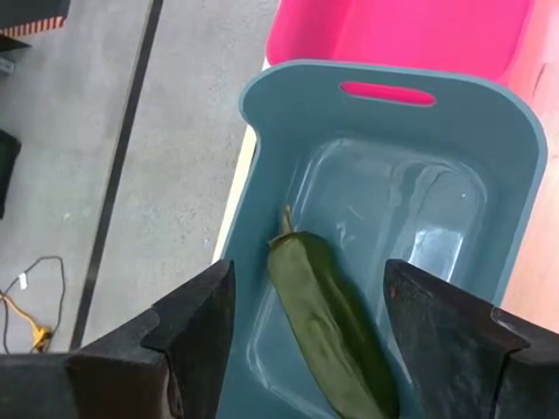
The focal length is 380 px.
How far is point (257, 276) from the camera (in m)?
0.25
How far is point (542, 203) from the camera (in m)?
0.20
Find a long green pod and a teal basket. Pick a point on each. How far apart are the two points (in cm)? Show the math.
Long green pod: pixel (324, 320), depth ≈ 20.9 cm
Teal basket: pixel (504, 128), depth ≈ 15.3 cm
Gap in the image plane ≈ 11.5 cm
Depth gap = 20.9 − 15.3 = 5.6 cm
Total distance = √(gap in the image plane² + depth gap²) = √(11.5² + 5.6²) = 12.8 cm
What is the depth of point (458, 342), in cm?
7.0
